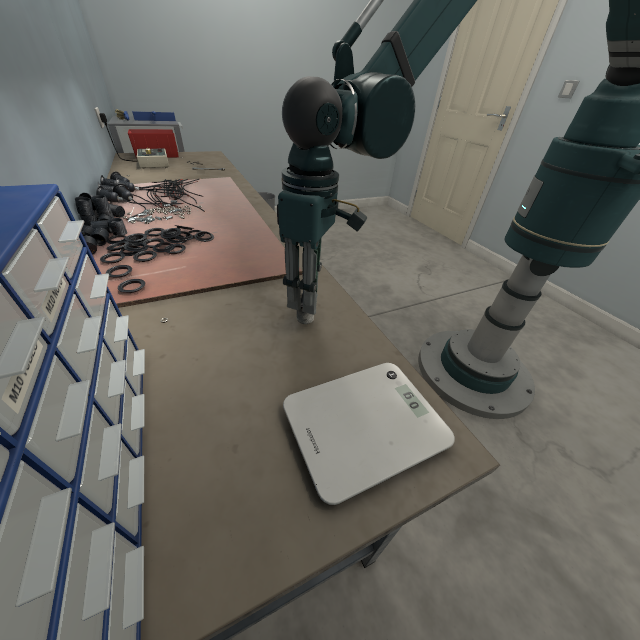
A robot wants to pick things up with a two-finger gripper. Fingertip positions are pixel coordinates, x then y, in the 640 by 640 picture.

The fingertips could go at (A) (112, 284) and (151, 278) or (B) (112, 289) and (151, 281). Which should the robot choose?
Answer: B

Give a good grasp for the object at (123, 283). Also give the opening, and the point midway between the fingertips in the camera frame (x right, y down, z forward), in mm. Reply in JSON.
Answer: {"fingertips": [[113, 292], [150, 282]], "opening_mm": 78, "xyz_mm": [-436, -76, 671]}

